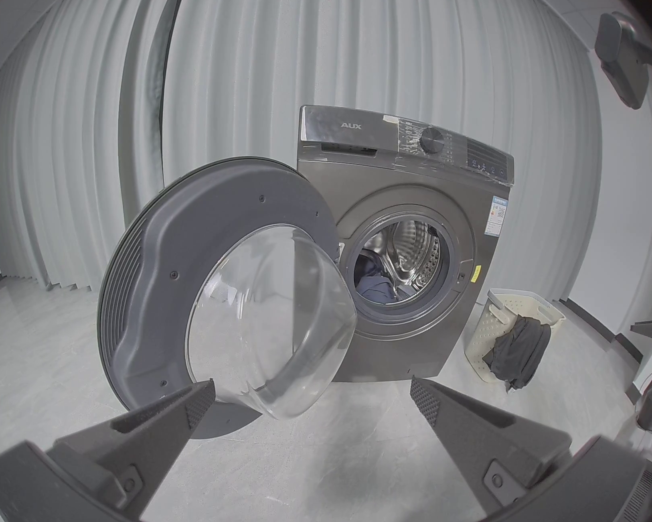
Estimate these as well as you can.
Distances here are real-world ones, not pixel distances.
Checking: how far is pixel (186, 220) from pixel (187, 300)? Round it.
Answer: 8cm
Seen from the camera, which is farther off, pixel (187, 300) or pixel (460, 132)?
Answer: pixel (460, 132)
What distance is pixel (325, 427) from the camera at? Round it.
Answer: 53cm
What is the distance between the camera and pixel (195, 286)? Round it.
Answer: 18cm
